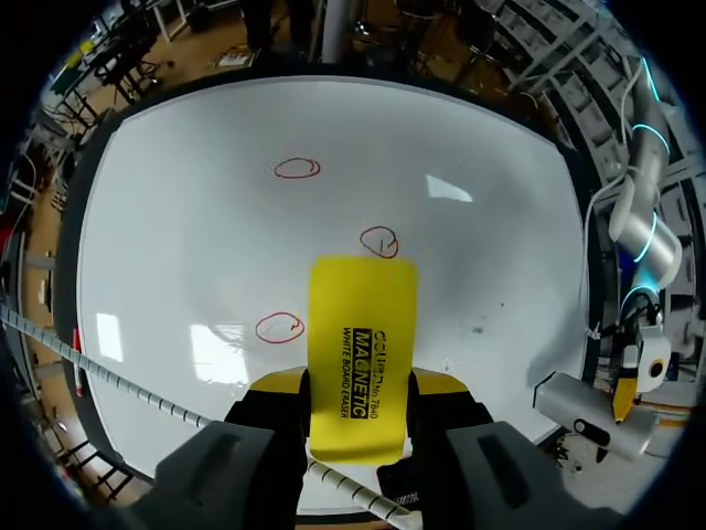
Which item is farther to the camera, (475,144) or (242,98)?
(475,144)

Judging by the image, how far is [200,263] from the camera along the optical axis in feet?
0.625

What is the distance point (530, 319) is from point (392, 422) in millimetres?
269

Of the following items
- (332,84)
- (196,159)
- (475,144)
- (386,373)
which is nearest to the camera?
(386,373)

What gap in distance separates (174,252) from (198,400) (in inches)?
6.22

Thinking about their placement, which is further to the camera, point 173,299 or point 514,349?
point 514,349

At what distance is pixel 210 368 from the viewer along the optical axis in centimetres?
18.1

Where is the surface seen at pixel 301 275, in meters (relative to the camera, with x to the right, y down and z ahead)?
(-0.052, 0.005, 0.207)

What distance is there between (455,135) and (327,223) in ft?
0.698

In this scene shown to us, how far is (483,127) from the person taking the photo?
0.268 m

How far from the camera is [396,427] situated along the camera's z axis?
8.6 cm

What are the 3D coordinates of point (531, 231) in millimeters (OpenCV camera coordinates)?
(245, -55, 262)

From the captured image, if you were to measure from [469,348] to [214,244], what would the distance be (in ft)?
0.942

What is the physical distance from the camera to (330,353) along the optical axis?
0.300 feet

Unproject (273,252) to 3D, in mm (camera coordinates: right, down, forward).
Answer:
(-79, -17, 204)

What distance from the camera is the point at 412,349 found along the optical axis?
92 mm

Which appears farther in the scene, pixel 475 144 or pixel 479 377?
pixel 475 144

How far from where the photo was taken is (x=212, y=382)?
180mm

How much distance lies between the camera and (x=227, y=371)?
7.26 inches

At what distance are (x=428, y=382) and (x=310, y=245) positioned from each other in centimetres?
16.1

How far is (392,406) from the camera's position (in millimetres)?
87

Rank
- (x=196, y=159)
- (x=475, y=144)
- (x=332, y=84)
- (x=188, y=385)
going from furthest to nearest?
(x=475, y=144), (x=332, y=84), (x=196, y=159), (x=188, y=385)

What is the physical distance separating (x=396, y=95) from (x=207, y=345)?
37.2 cm
